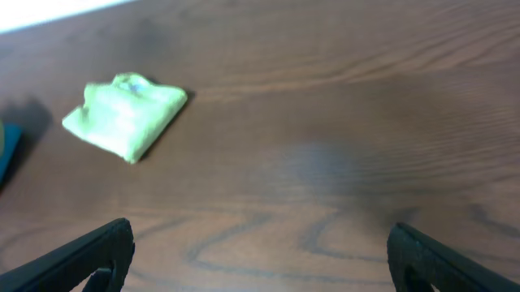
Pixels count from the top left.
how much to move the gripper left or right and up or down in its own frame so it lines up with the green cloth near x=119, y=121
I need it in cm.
left 20.1 centimeters, down 5.5 centimeters
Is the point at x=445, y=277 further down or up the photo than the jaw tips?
down
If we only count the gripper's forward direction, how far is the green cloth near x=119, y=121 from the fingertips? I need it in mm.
286 millimeters
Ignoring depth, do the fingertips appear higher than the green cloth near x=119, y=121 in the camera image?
no
